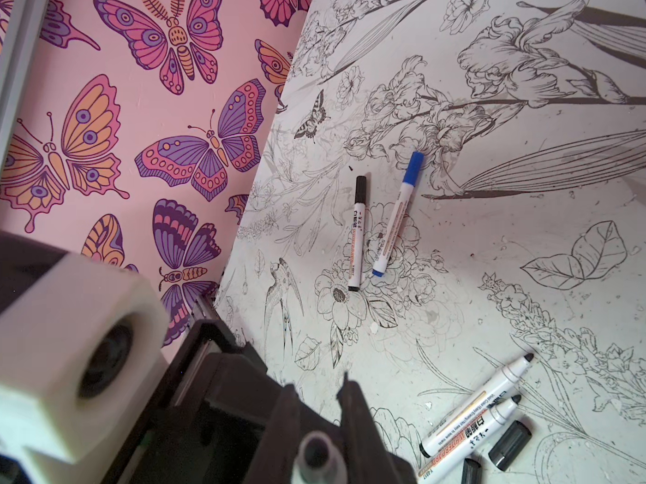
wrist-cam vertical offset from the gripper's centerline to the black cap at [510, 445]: Down 154 mm
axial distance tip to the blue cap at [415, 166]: 271 mm
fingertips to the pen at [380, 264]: 264 mm
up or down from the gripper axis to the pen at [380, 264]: Down
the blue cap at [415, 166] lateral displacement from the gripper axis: Right 110 mm
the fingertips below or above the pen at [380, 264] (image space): Below
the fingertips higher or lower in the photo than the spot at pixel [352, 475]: Higher
